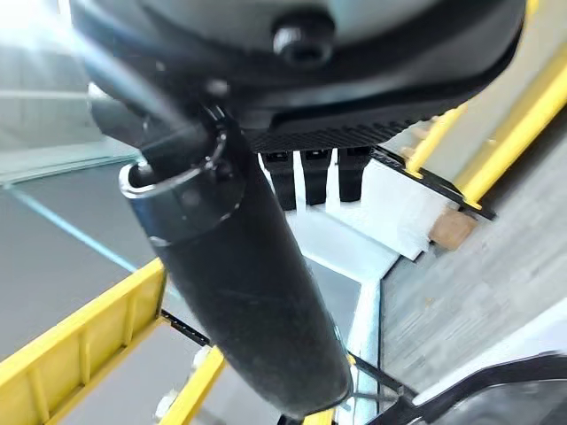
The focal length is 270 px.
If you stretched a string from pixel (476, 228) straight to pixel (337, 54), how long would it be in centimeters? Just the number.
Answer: 186.0
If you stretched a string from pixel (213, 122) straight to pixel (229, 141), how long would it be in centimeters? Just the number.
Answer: 0.5
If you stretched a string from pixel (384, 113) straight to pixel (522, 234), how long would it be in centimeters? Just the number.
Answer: 153.7
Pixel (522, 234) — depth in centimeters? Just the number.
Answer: 119.3
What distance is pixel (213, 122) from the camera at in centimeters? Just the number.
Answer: 5.9
